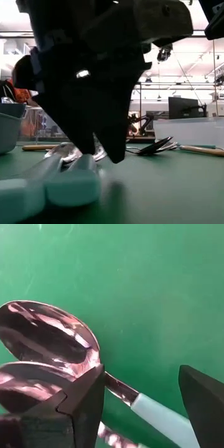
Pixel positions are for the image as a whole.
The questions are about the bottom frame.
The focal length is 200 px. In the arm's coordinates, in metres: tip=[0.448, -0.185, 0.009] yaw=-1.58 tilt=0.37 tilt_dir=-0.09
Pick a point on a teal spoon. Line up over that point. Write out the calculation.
Teal spoon: at (157, 415)
Where the gripper would land: (141, 371)
Offset right in the picture ≈ 0.008 m
Offset up in the picture ≈ -0.024 m
Picture right, in the arm's axes = (cos(yaw), sin(yaw)) = (cos(-1.58), sin(-1.58)) = (-0.009, -1.000)
Picture up, in the arm's axes = (-sin(yaw), cos(yaw)) = (1.000, -0.009)
Move = offset right × picture right + offset up × picture up = 0.008 × (-0.009, -1.000) + (-0.024) × (1.000, -0.009) = (-0.024, -0.008) m
New position = tip + move = (0.448, -0.185) + (-0.024, -0.008) = (0.424, -0.193) m
Length of the move = √((-0.024)² + (-0.008)²) = 0.025 m
Lined up to begin with (within 0.02 m)? 0.025 ≥ 0.02, so no
